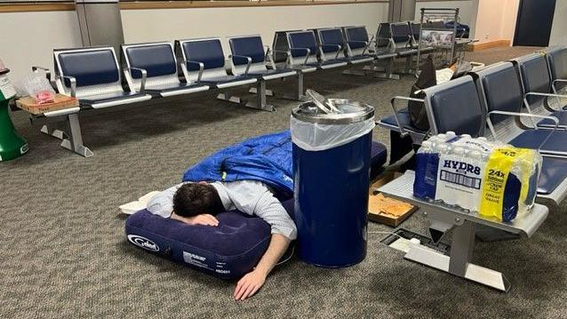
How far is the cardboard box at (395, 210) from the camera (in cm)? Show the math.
Edge pixels: (369, 195), (415, 210)
Real size ≈ 27.3 cm
Size in the image = √((415 − 369)² + (210 − 195)²) = 48 px
Focal length ≈ 460 px
Distance = focal length × real size ÷ size in the image = 460 × 27.3 ÷ 48 = 261.6 cm
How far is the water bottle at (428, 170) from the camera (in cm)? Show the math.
Edge pixels: (430, 141), (424, 200)
Real size ≈ 22.8 cm
Size in the image = √((430 − 424)² + (200 − 141)²) = 59 px
Distance = focal length × real size ÷ size in the image = 460 × 22.8 ÷ 59 = 177.8 cm
